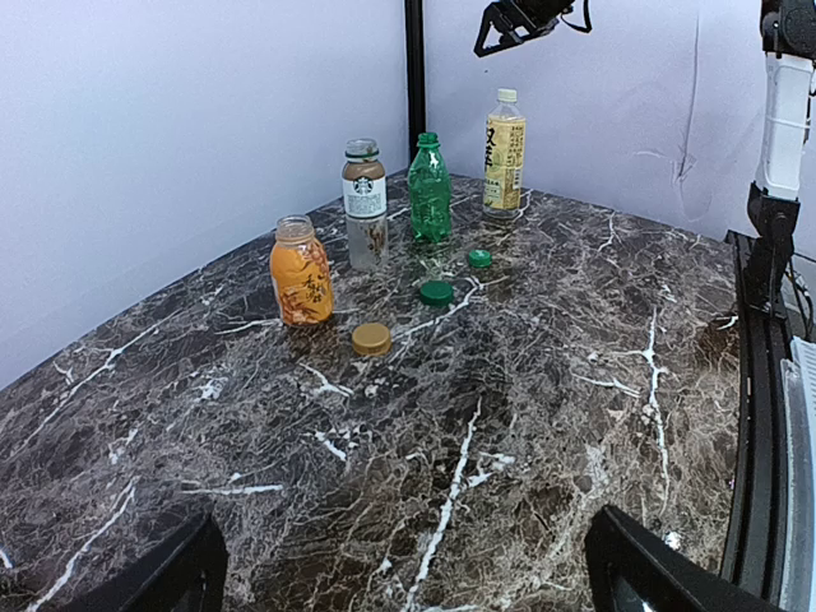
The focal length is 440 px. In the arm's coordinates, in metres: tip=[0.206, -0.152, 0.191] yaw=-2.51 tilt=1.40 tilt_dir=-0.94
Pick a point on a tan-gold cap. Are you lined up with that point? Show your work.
Tan-gold cap: pixel (372, 337)
Where the gripper would land if lowered straight down: below the picture
Error right in the picture ≈ -0.033 m
Error up in the picture ≈ 0.304 m
Picture right, in the arm's axes = (cos(yaw), sin(yaw)) = (cos(-2.51), sin(-2.51)) = (-0.807, -0.590)
Picture up, in the arm's axes = (-sin(yaw), cos(yaw)) = (0.590, -0.807)
Move = error right × picture right + error up × picture up = -0.033 × (-0.807, -0.590) + 0.304 × (0.590, -0.807) = (0.206, -0.226) m
Target = tip + move = (0.206, -0.152) + (0.206, -0.226) = (0.412, -0.378) m
Distance to move = √(0.206² + (-0.226)²) = 0.306 m
Lined up (within 0.02 m)? 0.306 ≥ 0.02, so no
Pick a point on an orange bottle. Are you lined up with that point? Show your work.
Orange bottle: pixel (298, 262)
Where the gripper would land if lowered straight down: below the picture
Error right in the picture ≈ -0.105 m
Error up in the picture ≈ 0.337 m
Picture right, in the arm's axes = (cos(yaw), sin(yaw)) = (cos(-2.51), sin(-2.51)) = (-0.807, -0.590)
Picture up, in the arm's axes = (-sin(yaw), cos(yaw)) = (0.590, -0.807)
Move = error right × picture right + error up × picture up = -0.105 × (-0.807, -0.590) + 0.337 × (0.590, -0.807) = (0.284, -0.210) m
Target = tip + move = (0.206, -0.152) + (0.284, -0.210) = (0.490, -0.362) m
Distance to move = √(0.284² + (-0.210)²) = 0.353 m
Lined up (within 0.02 m)? 0.353 ≥ 0.02, so no
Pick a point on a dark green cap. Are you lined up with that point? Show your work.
Dark green cap: pixel (435, 293)
Where the gripper would land if lowered straight down: below the picture
Error right in the picture ≈ 0.036 m
Error up in the picture ≈ 0.383 m
Picture right, in the arm's axes = (cos(yaw), sin(yaw)) = (cos(-2.51), sin(-2.51)) = (-0.807, -0.590)
Picture up, in the arm's axes = (-sin(yaw), cos(yaw)) = (0.590, -0.807)
Move = error right × picture right + error up × picture up = 0.036 × (-0.807, -0.590) + 0.383 × (0.590, -0.807) = (0.197, -0.330) m
Target = tip + move = (0.206, -0.152) + (0.197, -0.330) = (0.403, -0.482) m
Distance to move = √(0.197² + (-0.330)²) = 0.384 m
Lined up (within 0.02 m)? 0.384 ≥ 0.02, so no
